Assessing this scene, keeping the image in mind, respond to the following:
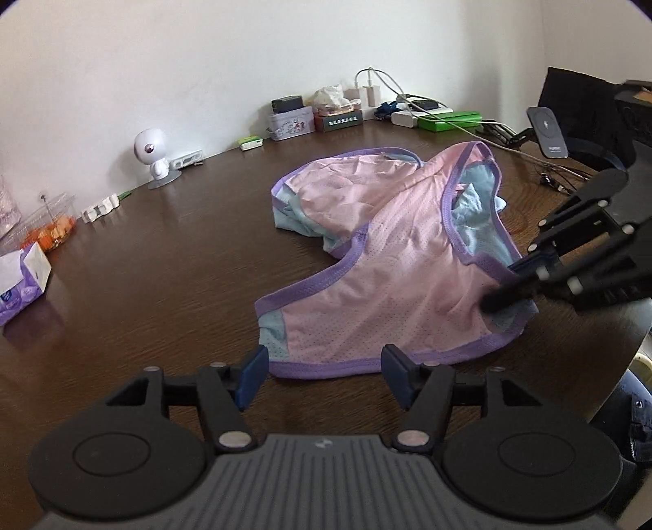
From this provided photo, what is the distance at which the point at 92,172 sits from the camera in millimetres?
561

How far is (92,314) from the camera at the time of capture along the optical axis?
0.881ft

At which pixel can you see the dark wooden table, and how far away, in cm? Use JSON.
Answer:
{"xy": [163, 261], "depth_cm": 32.2}

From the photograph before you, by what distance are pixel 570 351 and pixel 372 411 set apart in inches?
5.63

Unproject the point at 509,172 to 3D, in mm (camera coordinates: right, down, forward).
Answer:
(267, -152, 368)

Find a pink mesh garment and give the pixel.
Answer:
(408, 261)

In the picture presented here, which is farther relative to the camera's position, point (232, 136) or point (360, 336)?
point (232, 136)

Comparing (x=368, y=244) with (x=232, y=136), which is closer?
(x=368, y=244)

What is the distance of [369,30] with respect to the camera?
598mm

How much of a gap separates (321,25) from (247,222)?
595 mm

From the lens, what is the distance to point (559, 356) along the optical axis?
0.155m

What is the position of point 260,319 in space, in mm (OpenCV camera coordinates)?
(-45, 29, 203)

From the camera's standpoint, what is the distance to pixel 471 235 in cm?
25.1

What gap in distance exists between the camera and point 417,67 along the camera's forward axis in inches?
27.38

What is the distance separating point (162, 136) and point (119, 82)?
0.206 metres

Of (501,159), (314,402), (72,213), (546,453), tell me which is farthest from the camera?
(72,213)

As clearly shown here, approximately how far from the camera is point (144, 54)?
460mm

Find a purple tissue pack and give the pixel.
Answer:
(25, 277)

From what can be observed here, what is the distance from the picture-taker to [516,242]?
0.817 ft

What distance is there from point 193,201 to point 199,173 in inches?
6.46
